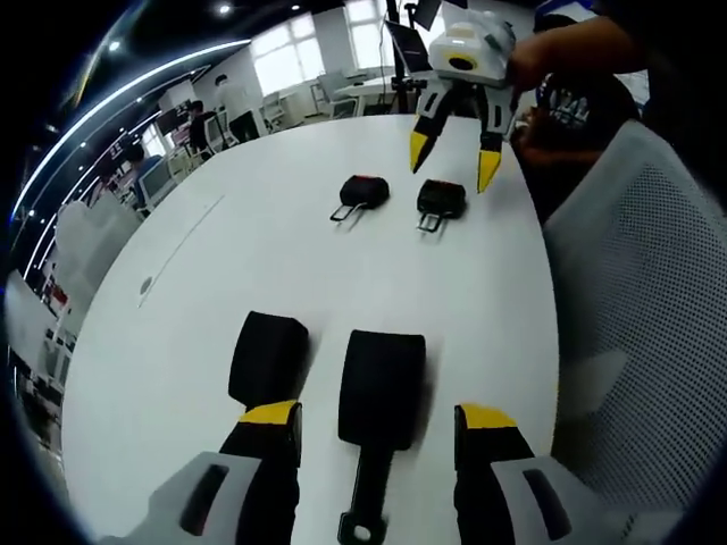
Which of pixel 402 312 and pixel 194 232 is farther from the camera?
pixel 194 232

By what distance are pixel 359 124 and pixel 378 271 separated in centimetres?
48.9

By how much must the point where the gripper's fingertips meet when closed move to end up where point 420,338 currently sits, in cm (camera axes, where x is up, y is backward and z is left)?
(2.6, -2.6, -2.6)

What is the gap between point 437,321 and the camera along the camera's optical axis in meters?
0.18

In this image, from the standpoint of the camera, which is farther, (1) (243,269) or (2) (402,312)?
(1) (243,269)

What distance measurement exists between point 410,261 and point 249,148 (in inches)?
26.62

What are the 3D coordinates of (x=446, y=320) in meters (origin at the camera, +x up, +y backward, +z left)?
(-0.028, -0.181, -0.058)

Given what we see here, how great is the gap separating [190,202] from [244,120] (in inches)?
131.13

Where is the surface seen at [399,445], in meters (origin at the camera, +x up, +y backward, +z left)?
(-0.093, -0.116, -0.015)

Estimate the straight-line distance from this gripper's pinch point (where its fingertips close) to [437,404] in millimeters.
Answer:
56

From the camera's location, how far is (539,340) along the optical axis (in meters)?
0.16

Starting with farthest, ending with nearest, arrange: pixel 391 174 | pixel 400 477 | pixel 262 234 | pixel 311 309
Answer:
pixel 391 174, pixel 262 234, pixel 311 309, pixel 400 477

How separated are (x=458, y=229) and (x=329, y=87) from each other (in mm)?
2527

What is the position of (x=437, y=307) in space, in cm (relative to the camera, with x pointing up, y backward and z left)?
(-1.8, -19.0, -5.3)

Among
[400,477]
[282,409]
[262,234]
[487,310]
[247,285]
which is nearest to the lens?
[282,409]

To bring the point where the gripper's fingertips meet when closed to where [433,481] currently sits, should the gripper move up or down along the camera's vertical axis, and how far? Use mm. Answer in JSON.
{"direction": "down", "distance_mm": 69}

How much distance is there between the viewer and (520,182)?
0.28 m

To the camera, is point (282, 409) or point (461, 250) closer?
point (282, 409)

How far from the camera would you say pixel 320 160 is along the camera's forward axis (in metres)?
0.39

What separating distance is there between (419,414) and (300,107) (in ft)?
15.23

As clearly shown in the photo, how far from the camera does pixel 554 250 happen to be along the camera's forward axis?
211 mm

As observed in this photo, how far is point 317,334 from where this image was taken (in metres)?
0.19

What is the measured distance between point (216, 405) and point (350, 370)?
13.8 cm

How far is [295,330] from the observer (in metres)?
0.17

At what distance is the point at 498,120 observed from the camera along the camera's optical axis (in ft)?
0.59

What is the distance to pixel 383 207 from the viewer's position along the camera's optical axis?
0.28 meters

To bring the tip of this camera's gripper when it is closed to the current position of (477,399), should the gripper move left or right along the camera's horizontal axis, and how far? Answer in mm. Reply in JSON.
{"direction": "right", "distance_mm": 69}
